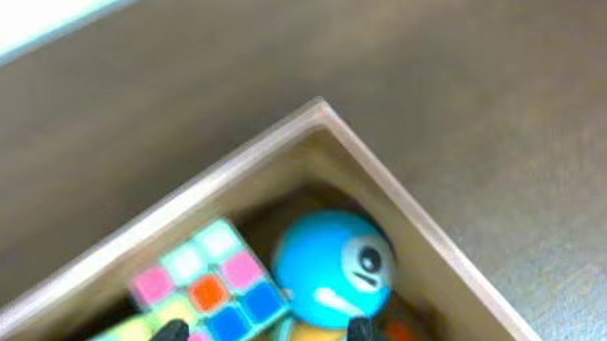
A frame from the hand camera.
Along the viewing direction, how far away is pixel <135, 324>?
Approximately 19.5 centimetres

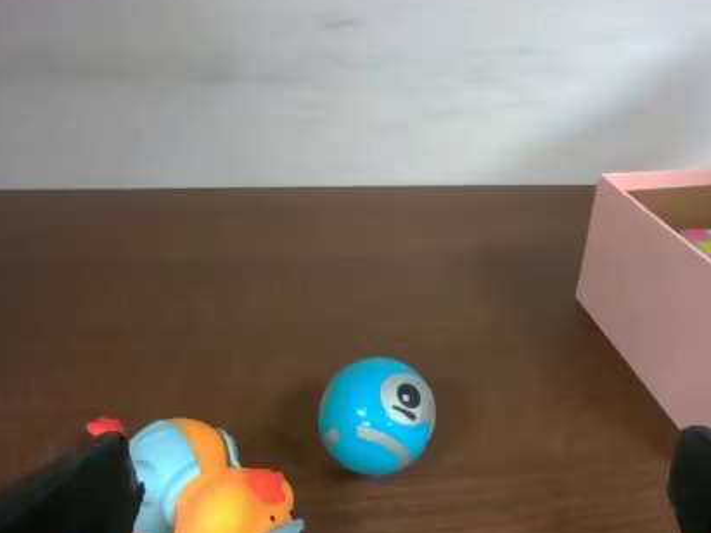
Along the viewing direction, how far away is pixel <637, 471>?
Approximately 28.3 centimetres

